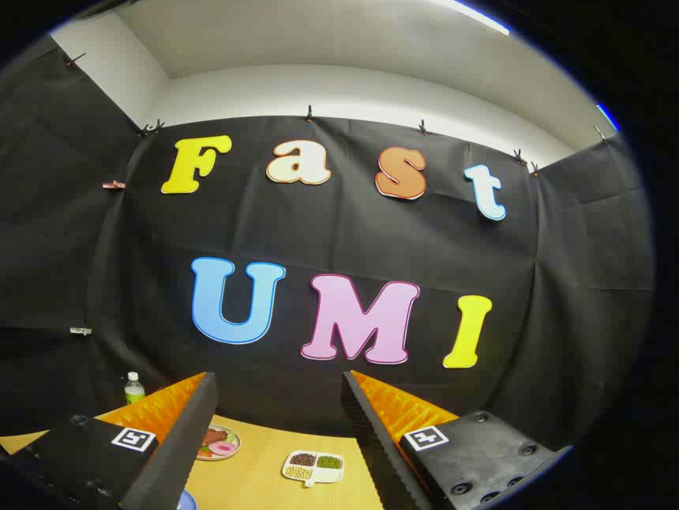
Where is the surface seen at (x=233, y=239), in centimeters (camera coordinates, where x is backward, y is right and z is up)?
(-84.8, -36.7, 6.5)

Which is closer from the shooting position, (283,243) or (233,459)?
(233,459)

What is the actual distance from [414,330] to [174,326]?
860 mm

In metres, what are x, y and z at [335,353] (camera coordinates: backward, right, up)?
(-0.788, -0.003, -0.362)

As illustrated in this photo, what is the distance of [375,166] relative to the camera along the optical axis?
37.30 inches

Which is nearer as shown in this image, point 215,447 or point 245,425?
point 215,447

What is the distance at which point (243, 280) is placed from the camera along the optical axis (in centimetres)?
82.2

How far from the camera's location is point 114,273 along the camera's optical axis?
77.2cm

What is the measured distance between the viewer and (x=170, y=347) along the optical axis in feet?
2.465

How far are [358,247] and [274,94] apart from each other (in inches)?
39.71

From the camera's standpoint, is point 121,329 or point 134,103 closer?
point 121,329

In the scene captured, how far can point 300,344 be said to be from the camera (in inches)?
30.96

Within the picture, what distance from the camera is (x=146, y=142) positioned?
2.985 feet

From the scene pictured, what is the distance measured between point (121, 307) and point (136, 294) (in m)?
0.116

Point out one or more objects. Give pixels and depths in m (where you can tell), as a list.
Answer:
- blue plate (185, 509)
- small bottle (134, 389): 0.458 m
- wooden table (254, 492)
- white divided dish (313, 465): 0.465 m

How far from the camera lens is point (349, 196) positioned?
2.996 feet

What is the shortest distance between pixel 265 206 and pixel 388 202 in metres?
0.440

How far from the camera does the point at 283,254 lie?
852 millimetres
